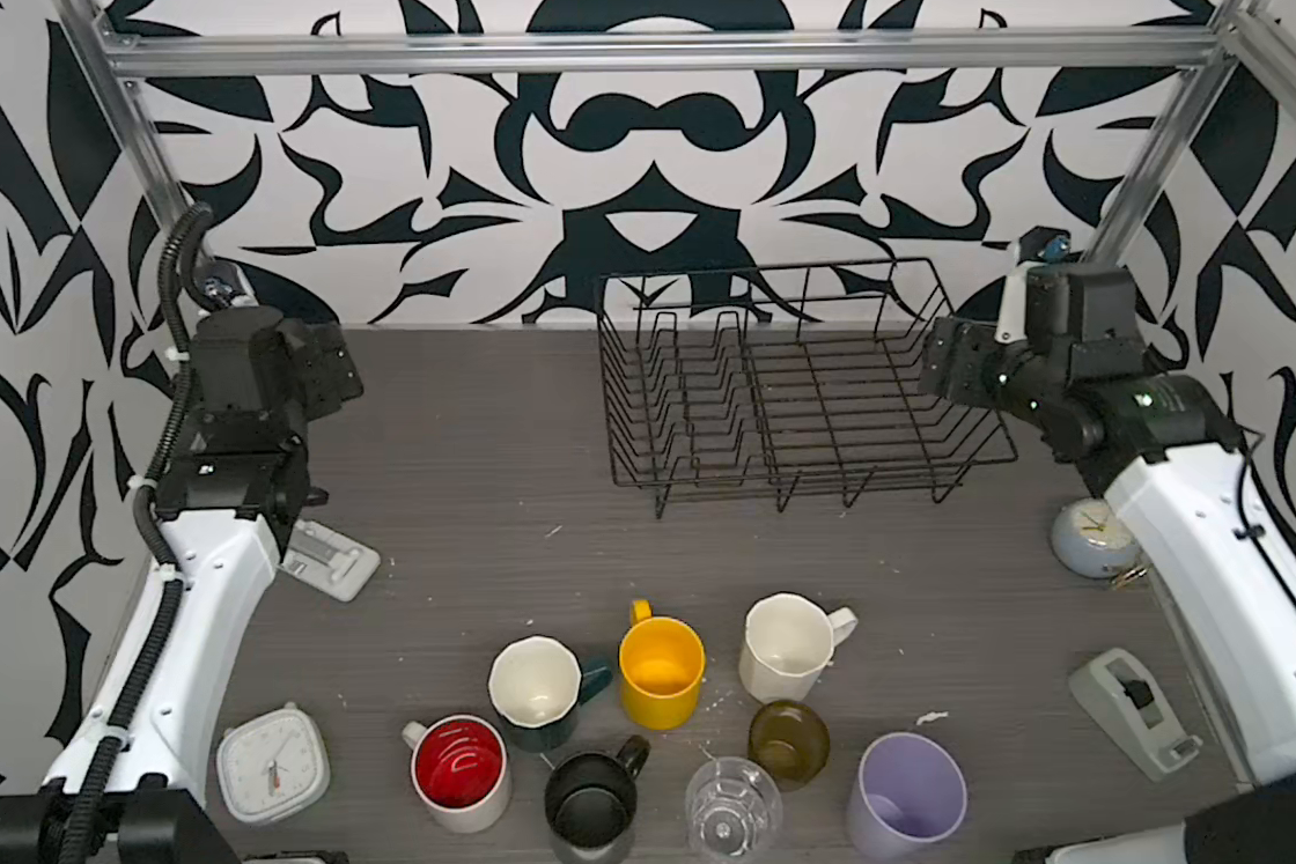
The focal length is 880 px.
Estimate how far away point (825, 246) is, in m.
1.18
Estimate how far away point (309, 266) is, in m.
1.20
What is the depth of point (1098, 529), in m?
0.98
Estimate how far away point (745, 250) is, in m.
1.19
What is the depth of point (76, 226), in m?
0.93
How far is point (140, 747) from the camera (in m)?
0.43
